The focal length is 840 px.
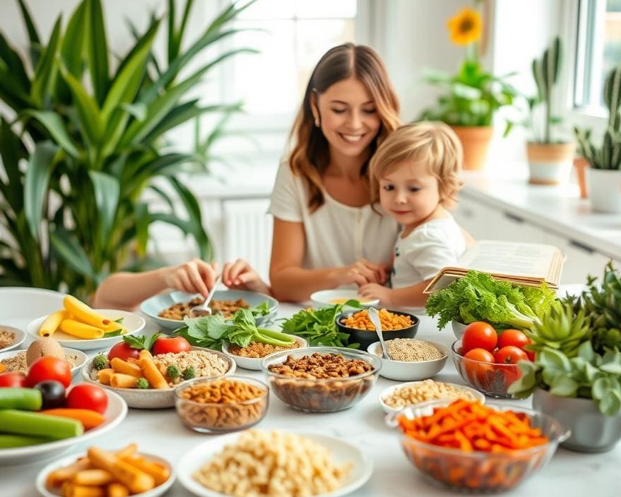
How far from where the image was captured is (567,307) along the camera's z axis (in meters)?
1.30

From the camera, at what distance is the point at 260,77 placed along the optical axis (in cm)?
436

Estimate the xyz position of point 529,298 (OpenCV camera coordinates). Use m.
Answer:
(0.41, 0.09, 1.59)

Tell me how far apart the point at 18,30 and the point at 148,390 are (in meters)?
2.91

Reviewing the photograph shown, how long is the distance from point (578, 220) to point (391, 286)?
103 cm

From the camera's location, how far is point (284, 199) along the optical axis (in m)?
2.38

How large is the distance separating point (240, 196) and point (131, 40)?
0.87 m

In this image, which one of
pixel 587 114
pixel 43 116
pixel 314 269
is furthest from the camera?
pixel 587 114

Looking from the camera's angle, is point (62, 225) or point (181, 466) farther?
point (62, 225)

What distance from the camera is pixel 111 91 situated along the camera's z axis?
2975 mm

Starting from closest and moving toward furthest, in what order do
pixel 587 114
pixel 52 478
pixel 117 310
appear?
pixel 52 478 → pixel 117 310 → pixel 587 114

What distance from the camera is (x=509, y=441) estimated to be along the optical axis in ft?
3.55

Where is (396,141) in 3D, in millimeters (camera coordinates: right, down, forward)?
(208, -259, 2040)

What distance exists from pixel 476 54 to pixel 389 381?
114 inches

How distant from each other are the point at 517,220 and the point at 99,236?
1.55 meters

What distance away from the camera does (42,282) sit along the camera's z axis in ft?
10.5

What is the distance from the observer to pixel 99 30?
10.1 ft

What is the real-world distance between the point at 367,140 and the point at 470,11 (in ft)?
6.19

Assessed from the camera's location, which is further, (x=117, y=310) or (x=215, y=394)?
(x=117, y=310)

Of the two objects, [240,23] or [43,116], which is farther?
[240,23]

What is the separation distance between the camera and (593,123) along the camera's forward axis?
3615 millimetres

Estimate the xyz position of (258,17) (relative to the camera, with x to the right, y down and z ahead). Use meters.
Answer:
(-0.26, -1.17, 4.26)

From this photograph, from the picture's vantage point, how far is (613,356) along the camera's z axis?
3.93 feet
